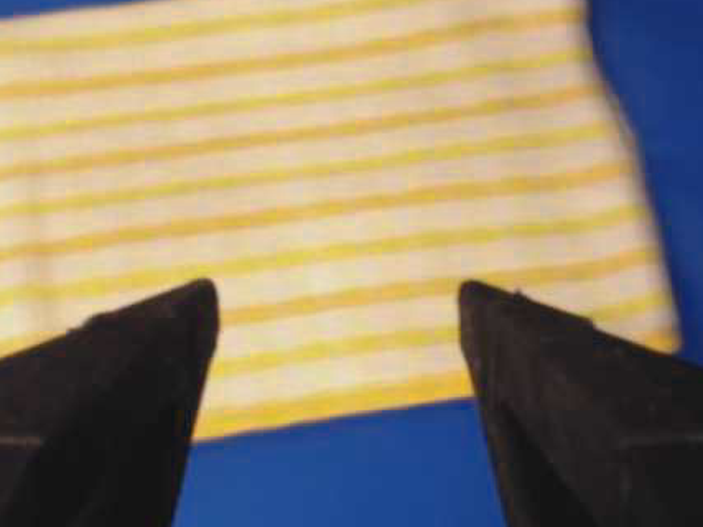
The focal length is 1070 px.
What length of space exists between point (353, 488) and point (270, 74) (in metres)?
0.124

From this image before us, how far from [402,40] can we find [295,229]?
7.0cm

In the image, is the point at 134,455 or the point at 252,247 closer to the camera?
the point at 134,455

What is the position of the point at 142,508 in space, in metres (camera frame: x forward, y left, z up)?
(0.123, 0.024, -0.028)

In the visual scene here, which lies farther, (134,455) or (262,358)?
(262,358)

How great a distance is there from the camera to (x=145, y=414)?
11.7 cm

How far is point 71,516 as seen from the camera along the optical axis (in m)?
0.094

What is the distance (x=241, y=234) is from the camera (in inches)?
11.79

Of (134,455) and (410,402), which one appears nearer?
(134,455)

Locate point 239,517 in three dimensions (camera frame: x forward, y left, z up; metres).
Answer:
(0.275, 0.029, -0.065)

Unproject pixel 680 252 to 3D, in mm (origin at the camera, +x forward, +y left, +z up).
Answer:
(307, -94, 3)

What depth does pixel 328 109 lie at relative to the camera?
1.036 ft

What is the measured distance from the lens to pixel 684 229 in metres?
0.310

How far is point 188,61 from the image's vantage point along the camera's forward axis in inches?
12.56

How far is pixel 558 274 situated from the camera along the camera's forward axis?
29.9 cm

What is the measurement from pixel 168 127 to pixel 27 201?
4.5 cm

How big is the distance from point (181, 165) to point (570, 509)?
206 millimetres

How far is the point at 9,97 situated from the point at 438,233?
130 mm

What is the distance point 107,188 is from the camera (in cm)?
30.2

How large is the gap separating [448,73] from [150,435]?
217 mm

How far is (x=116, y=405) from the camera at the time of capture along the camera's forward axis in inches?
4.12
